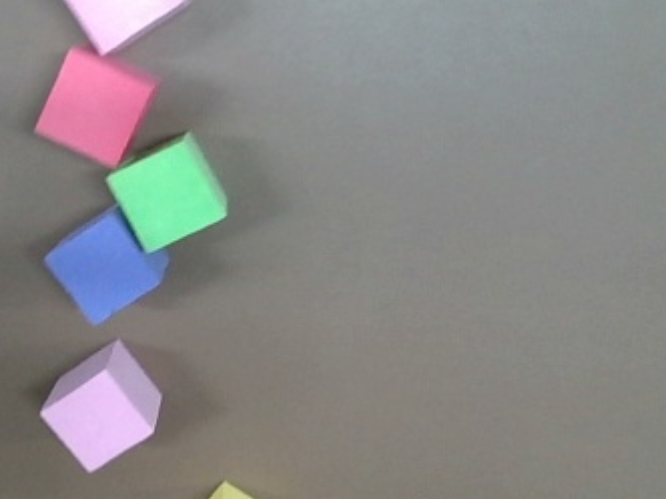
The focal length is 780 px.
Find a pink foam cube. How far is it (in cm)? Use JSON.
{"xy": [103, 407], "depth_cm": 55.7}
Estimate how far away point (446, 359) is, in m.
0.61
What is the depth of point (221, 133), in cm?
57.1
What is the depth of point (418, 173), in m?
0.57
